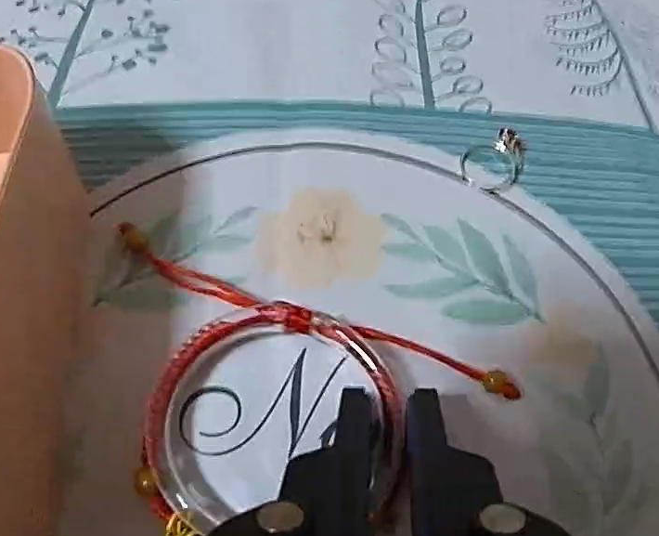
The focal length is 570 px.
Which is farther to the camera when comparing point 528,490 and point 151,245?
point 151,245

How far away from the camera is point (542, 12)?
201mm

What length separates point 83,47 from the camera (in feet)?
0.616

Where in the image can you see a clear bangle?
[192, 496]

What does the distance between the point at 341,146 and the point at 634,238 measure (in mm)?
92

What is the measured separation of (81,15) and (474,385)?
198 millimetres

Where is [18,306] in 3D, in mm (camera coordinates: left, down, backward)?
(67, 8, -109)

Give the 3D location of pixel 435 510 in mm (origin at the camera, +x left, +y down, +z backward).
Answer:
(-17, 39, -85)

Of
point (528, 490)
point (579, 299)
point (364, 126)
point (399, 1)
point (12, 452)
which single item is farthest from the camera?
point (399, 1)

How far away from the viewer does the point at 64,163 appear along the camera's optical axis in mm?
138

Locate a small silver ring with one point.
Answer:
(498, 163)

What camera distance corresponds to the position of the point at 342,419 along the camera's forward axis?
0.112 metres

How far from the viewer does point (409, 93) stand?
177 millimetres

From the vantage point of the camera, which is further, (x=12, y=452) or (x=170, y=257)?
(x=170, y=257)

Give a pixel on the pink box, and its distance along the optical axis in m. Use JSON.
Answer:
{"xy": [11, 228], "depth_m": 0.107}

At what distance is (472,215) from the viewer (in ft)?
0.511

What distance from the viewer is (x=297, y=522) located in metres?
0.080

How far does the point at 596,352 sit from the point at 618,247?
0.115 ft

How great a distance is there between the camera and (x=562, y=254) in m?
0.150

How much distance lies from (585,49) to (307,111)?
0.111 metres

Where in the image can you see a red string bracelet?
(231,348)
